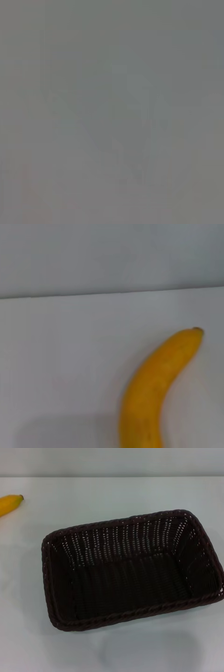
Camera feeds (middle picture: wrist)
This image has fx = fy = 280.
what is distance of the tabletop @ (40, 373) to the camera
13.2in.
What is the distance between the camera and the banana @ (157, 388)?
11.7in.
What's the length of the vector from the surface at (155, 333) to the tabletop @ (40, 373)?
6.1in.
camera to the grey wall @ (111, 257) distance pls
14.7in.
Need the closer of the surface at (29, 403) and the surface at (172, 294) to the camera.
The surface at (29, 403).
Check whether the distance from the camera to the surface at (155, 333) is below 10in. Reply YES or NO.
NO.
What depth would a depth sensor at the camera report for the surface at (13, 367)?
13.3in.
